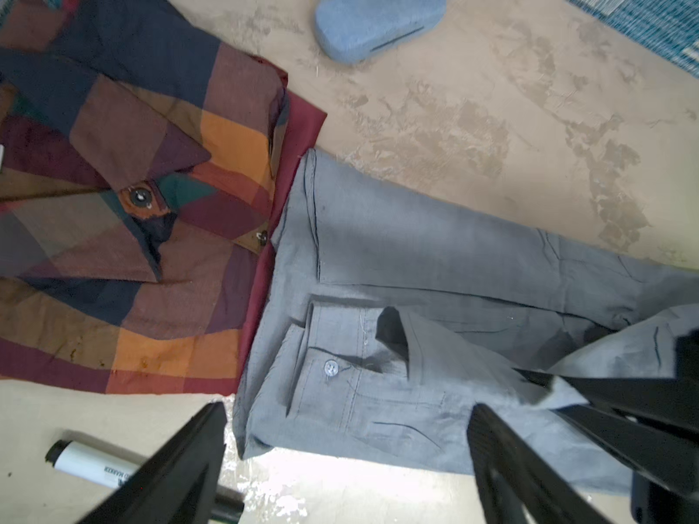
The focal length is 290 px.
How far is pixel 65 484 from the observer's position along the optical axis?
21.9cm

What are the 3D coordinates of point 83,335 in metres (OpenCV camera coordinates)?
(-0.179, 0.046, 0.196)

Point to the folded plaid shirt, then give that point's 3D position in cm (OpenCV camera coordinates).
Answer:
[102,204], at (-16.6, -3.6, 19.3)

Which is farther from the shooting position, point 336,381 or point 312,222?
point 312,222

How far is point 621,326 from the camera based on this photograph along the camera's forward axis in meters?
0.34

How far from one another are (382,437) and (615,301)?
0.31 m

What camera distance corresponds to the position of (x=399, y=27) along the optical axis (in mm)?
305

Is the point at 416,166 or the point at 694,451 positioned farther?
the point at 416,166

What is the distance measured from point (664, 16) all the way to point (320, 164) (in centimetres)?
58.8

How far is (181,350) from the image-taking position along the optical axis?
21.2 cm

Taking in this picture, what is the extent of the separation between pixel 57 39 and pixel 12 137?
7.1 centimetres

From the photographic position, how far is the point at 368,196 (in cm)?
29.5

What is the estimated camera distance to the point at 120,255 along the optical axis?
0.658 ft

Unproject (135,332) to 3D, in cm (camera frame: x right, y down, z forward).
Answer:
(-14.5, 4.4, 19.8)

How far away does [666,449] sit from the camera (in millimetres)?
131

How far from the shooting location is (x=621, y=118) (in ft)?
1.36

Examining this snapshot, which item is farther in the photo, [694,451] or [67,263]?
[67,263]

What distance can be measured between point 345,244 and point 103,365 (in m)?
0.20
